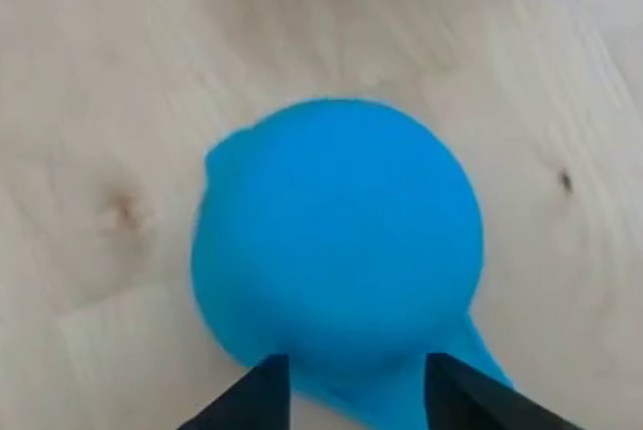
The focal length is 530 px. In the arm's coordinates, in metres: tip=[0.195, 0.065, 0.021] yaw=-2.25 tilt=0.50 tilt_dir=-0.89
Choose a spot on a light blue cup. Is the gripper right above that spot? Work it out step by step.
Light blue cup: pixel (340, 237)
Spot straight below the gripper: (355, 374)
Offset right in the picture ≈ -0.005 m
Offset up in the picture ≈ 0.027 m
Picture right, in the arm's axes = (cos(yaw), sin(yaw)) = (cos(-2.25), sin(-2.25)) = (-0.628, -0.778)
Picture up, in the arm's axes = (-sin(yaw), cos(yaw)) = (0.778, -0.628)
Move = offset right · picture right + offset up · picture up = -0.005 · (-0.628, -0.778) + 0.027 · (0.778, -0.628) = (0.024, -0.013) m
Goal = tip + move = (0.195, 0.065) + (0.024, -0.013) = (0.219, 0.052) m
Length of the move = √(0.024² + (-0.013)²) = 0.027 m
Lined up (within 0.02 m)? 0.027 ≥ 0.02, so no
